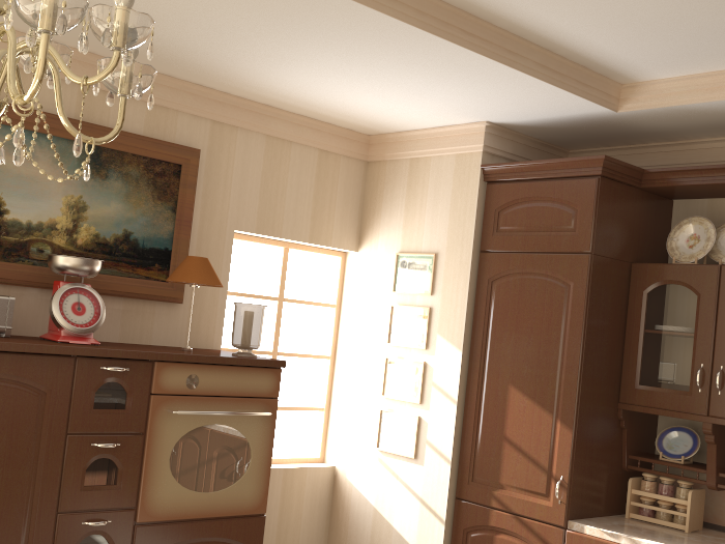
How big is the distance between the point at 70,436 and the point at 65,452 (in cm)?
6

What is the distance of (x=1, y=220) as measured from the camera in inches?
138

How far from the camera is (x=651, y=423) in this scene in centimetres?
403

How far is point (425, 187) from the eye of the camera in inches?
175

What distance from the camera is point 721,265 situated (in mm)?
3628

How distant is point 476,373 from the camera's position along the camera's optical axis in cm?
410

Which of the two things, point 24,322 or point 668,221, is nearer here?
point 24,322

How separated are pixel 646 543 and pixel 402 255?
1769 mm

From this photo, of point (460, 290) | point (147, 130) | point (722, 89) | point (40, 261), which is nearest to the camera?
point (722, 89)

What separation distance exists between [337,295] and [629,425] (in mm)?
1632

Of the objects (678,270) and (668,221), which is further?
(668,221)

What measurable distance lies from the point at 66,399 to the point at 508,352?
6.03 ft

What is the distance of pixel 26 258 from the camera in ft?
11.7

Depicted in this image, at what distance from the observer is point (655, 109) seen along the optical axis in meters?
3.63

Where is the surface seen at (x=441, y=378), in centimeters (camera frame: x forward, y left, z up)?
(421, -36, -49)

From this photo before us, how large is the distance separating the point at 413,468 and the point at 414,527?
267 mm

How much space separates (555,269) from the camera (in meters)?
3.85

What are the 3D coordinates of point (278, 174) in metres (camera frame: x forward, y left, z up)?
(4.40, 0.40, 0.46)

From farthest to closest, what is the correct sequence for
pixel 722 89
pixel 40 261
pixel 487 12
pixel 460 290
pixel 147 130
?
pixel 460 290 → pixel 147 130 → pixel 40 261 → pixel 722 89 → pixel 487 12

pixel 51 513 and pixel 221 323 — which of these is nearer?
pixel 51 513

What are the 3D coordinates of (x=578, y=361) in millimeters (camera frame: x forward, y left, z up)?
(3709, -876, -361)

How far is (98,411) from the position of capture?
3.30 metres

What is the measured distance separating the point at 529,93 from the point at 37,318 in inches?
83.8
